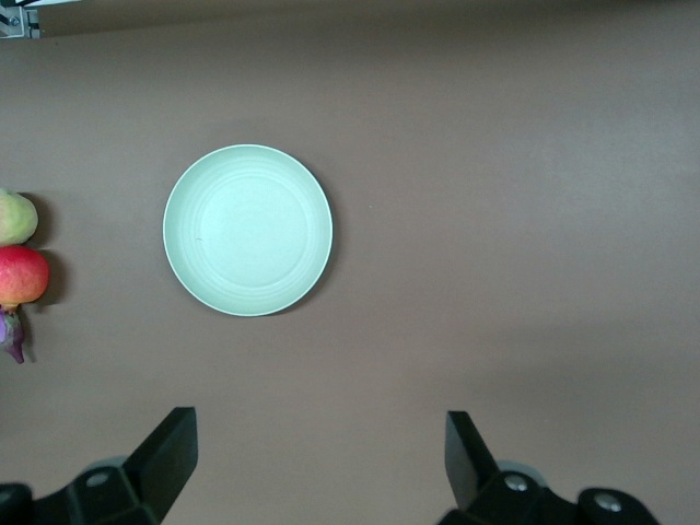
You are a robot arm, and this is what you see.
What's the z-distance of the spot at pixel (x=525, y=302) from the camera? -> approximately 56.9 cm
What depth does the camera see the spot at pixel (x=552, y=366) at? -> approximately 57.0 cm
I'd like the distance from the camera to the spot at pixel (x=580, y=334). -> approximately 56.7 cm
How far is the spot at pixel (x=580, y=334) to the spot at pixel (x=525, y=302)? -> approximately 8.5 cm
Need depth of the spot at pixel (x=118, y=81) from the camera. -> approximately 58.2 cm
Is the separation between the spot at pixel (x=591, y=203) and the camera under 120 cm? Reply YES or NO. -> YES
